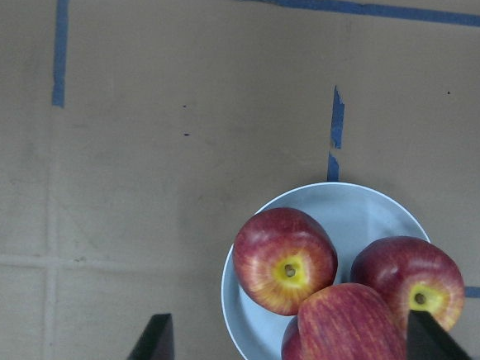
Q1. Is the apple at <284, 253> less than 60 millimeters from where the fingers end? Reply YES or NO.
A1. NO

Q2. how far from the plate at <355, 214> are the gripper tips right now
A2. 183 millimeters

